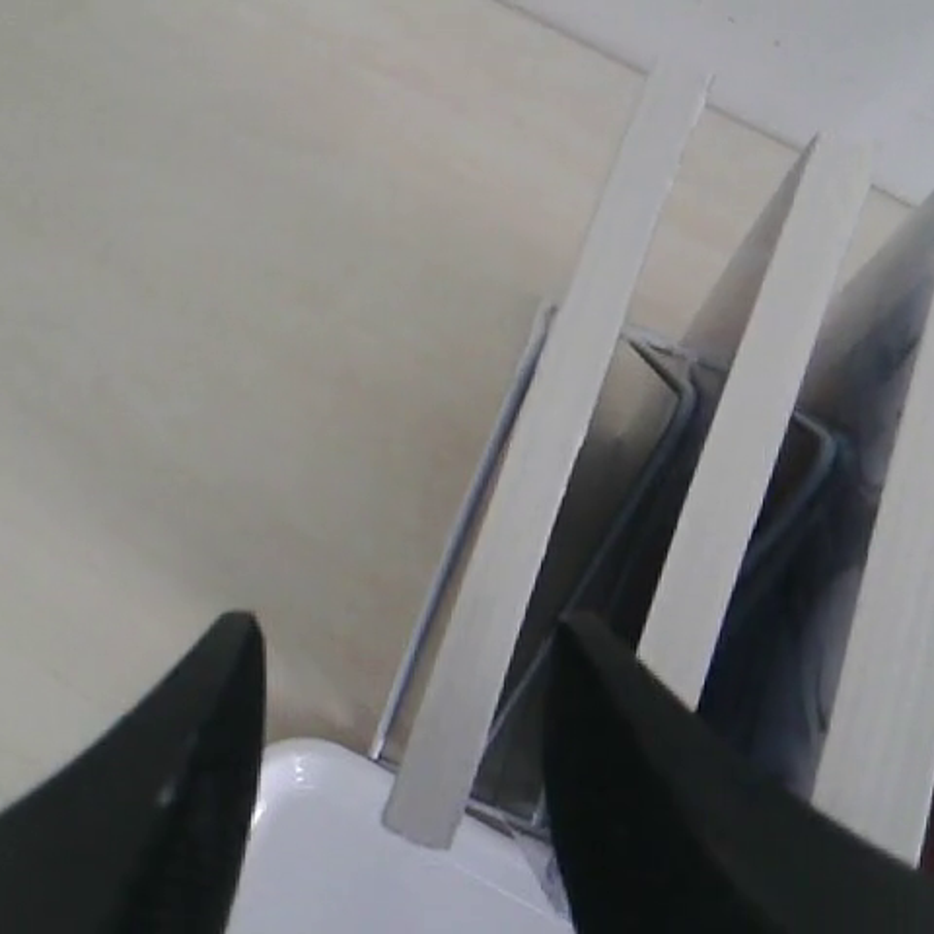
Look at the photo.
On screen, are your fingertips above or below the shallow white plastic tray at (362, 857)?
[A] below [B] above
[B]

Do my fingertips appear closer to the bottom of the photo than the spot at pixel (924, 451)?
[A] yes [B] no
[A]

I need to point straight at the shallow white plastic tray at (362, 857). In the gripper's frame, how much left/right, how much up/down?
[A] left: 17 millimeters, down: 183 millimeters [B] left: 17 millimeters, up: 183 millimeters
[A]

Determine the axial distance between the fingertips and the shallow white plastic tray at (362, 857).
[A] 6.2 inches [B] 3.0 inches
[A]

